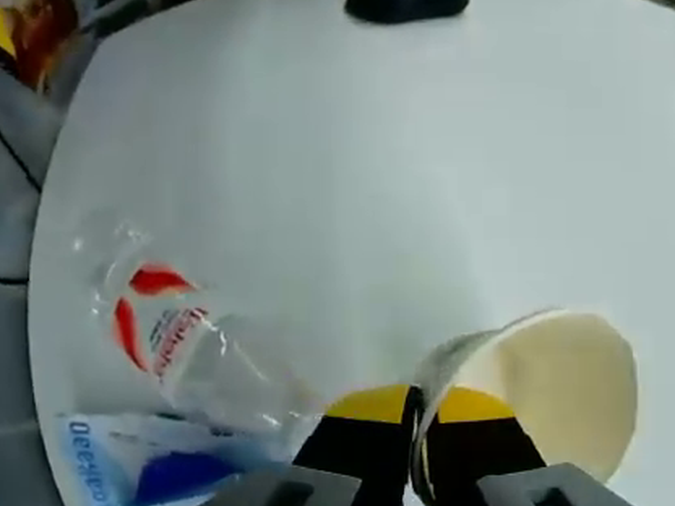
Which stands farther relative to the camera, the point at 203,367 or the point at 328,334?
the point at 328,334

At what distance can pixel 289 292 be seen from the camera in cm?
18.1

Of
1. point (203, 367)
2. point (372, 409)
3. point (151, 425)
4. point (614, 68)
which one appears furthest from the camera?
point (614, 68)

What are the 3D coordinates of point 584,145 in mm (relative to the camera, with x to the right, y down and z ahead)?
(166, -72, 181)

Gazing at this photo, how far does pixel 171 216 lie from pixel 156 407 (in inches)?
4.63

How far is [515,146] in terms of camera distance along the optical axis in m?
0.187

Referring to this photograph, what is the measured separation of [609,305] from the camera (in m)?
0.154

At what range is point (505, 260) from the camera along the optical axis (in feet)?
0.560

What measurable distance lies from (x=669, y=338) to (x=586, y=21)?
30.3 cm

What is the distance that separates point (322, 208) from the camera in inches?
7.52

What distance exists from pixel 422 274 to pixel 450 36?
0.618 feet

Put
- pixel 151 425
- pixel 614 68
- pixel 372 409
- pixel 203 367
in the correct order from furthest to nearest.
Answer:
pixel 614 68 > pixel 151 425 > pixel 203 367 > pixel 372 409

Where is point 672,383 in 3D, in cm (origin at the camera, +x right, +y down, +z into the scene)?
(20.8, 9.6, 13.2)

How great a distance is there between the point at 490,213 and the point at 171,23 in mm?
353

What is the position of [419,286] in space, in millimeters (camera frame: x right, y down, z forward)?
(42, 17, 173)

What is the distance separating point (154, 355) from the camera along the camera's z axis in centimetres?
12.5

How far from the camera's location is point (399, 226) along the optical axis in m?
0.183

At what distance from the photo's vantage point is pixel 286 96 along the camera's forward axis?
217 mm

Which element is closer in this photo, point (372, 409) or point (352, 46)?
point (372, 409)

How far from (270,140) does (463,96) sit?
0.428 feet

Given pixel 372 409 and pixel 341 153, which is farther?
pixel 341 153

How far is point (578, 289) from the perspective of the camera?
0.160 metres

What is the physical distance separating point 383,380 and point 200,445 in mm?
108
